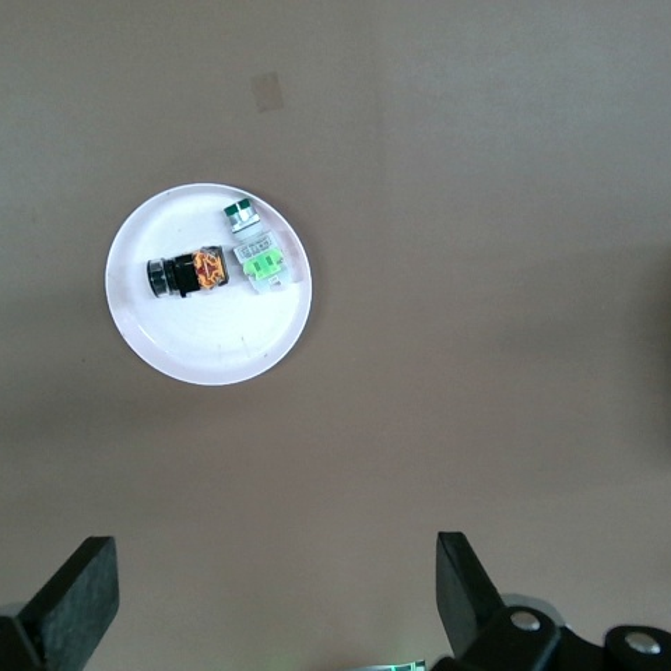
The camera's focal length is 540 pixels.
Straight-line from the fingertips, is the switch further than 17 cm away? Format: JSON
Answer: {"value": true}
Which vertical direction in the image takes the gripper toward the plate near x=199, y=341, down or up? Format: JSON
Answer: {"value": "up"}
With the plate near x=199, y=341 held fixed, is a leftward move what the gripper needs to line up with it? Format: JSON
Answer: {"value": true}
